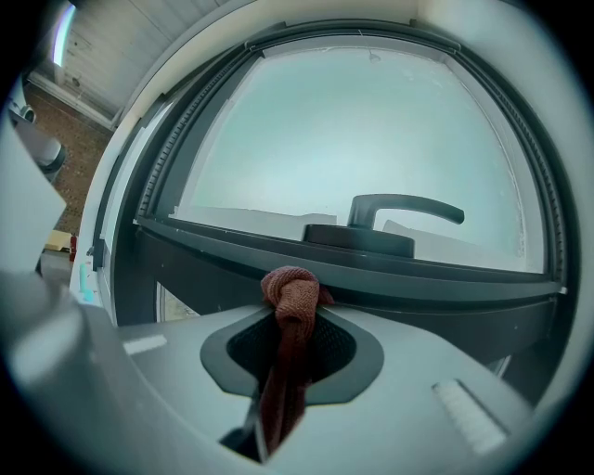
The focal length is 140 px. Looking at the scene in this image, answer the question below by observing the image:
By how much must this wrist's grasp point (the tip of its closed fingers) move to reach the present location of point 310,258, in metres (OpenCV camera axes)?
(0.018, -0.032, 0.008)

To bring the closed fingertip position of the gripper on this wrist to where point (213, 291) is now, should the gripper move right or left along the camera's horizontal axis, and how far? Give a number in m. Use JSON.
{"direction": "left", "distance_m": 0.082}

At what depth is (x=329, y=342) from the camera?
6.9 cm

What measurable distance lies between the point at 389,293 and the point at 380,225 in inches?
4.01

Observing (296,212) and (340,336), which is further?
(296,212)

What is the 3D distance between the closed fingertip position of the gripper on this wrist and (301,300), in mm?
29

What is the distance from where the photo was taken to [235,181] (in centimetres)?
23.4

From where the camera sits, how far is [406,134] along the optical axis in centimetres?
16.8

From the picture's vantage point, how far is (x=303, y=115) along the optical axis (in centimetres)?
22.4

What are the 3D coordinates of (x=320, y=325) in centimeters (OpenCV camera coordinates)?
(1.4, 5.5, 7.5)

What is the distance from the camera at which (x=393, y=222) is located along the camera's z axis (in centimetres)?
15.5

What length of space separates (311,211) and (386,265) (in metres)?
0.115

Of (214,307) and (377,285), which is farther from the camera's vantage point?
(214,307)

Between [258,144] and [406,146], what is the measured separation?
0.257 metres

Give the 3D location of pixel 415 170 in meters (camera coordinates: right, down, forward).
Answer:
(0.170, -0.091, 0.157)

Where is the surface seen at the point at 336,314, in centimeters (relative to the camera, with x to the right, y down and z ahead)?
(2.3, 4.8, 7.6)

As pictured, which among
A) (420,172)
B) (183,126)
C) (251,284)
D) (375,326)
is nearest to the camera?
(375,326)

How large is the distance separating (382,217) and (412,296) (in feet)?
0.355

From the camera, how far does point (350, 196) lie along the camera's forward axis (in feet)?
0.576

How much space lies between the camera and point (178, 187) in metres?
0.267

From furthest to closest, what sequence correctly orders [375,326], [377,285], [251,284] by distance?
1. [251,284]
2. [377,285]
3. [375,326]

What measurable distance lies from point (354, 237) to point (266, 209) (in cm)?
13.2

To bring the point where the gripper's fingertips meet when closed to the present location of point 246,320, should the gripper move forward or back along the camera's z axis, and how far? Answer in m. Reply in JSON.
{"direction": "back", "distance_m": 0.039}

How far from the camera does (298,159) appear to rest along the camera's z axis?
8.16 inches

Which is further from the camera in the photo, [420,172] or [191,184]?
[191,184]

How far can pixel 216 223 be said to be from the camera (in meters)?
0.228

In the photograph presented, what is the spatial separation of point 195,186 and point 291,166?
23.2 cm
